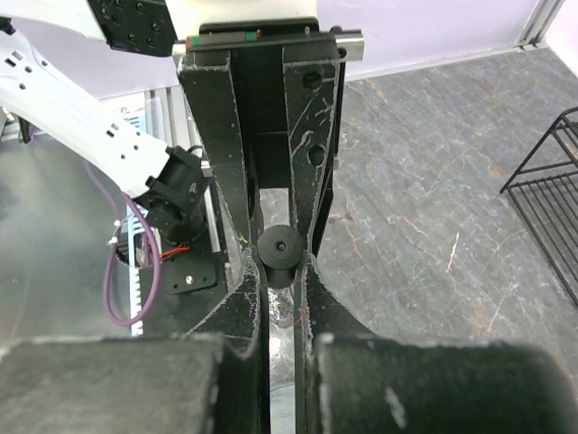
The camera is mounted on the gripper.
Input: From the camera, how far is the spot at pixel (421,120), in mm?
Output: 691
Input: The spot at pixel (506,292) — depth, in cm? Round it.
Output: 53
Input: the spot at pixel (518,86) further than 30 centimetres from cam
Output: yes
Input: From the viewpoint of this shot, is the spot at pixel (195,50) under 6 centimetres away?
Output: no
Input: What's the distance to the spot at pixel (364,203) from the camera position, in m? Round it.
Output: 0.61
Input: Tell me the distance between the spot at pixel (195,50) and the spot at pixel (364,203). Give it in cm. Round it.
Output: 48
